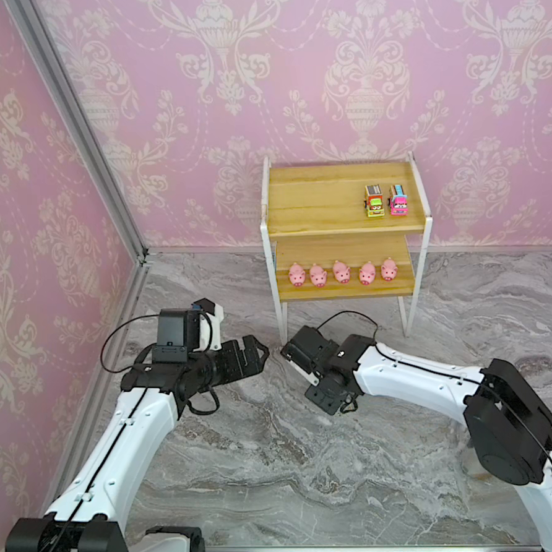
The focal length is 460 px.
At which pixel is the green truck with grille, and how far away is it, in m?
(374, 201), 0.810 m
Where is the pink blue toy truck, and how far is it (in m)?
(398, 203), 0.811 m
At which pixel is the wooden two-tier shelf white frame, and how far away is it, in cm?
(340, 228), 81.2 cm
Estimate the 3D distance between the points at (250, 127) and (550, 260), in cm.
83.1
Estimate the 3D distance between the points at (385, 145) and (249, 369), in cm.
58.9
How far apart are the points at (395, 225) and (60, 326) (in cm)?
70.2
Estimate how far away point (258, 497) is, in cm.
84.2
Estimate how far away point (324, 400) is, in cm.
83.7
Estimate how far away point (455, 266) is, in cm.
121.0
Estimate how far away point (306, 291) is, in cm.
94.0
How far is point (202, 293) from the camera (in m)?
1.149
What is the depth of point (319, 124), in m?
0.992
